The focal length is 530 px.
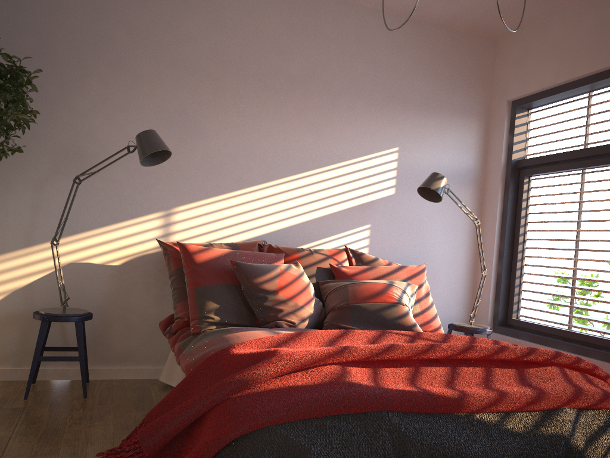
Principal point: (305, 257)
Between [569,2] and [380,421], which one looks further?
[569,2]

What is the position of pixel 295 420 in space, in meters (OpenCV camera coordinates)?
(-0.03, 0.53, 1.71)

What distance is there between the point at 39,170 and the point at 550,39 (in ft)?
12.4

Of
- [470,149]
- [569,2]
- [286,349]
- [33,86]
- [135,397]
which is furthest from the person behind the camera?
[470,149]

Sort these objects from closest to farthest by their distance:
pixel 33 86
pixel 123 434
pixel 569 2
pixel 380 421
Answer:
pixel 380 421
pixel 123 434
pixel 33 86
pixel 569 2

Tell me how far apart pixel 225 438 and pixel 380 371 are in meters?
0.69

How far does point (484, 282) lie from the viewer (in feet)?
13.6

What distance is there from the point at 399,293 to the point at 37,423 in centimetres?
212

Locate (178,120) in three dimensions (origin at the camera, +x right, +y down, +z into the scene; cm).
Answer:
(-88, -96, 368)

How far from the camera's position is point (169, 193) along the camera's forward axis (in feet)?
12.1

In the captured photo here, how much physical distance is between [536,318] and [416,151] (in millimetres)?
1635

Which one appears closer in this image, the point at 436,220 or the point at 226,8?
the point at 226,8

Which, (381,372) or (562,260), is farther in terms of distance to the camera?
(562,260)

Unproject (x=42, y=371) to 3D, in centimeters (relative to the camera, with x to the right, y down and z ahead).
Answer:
(-171, 74, 345)

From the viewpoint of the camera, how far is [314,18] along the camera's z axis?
13.1 ft

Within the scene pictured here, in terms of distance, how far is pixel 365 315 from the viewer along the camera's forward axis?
10.1 ft

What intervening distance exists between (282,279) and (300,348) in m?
1.01

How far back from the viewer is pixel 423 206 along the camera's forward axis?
439 centimetres

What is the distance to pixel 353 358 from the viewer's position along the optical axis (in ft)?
6.51

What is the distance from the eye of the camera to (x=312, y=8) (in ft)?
13.0

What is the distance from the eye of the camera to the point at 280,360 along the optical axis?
1.90 metres

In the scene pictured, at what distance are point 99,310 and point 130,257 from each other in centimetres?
41

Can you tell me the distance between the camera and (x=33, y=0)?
3341 mm
